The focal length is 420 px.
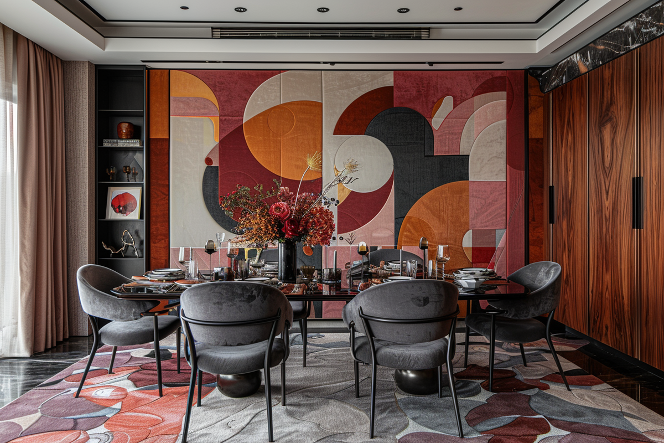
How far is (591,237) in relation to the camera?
12.6 ft

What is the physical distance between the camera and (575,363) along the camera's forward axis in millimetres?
3291

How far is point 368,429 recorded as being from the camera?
2266 millimetres

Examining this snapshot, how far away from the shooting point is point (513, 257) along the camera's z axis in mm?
4660

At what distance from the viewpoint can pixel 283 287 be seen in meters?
2.61

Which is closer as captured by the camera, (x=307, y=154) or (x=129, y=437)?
(x=129, y=437)

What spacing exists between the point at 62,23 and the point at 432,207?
3.82m

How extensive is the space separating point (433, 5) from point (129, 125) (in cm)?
326

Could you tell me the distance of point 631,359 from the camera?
130 inches

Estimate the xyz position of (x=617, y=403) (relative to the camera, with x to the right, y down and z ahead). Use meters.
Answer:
(1.75, 1.12, 2.57)

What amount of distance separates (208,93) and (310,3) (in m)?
1.58

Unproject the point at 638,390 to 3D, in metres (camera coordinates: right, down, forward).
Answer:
(2.04, 1.12, 2.78)

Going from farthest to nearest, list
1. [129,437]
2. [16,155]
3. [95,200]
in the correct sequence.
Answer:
[95,200]
[16,155]
[129,437]

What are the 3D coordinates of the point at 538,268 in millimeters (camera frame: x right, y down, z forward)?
(1508, 345, 3055)

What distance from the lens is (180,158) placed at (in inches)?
180

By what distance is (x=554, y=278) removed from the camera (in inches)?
107

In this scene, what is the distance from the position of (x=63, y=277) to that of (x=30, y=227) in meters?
0.65

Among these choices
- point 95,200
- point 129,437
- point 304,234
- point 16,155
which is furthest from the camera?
point 95,200

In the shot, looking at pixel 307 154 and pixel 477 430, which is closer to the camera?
pixel 477 430

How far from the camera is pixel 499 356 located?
11.3 ft

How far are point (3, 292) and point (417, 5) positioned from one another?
431 centimetres

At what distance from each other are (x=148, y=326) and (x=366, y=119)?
3076 millimetres
